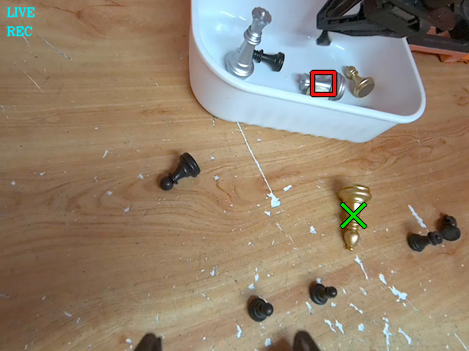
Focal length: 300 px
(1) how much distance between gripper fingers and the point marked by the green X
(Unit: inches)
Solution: 8.8 inches
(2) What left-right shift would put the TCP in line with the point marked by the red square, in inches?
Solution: 4.3 inches right
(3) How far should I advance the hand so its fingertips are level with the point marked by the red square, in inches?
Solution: 10.9 inches
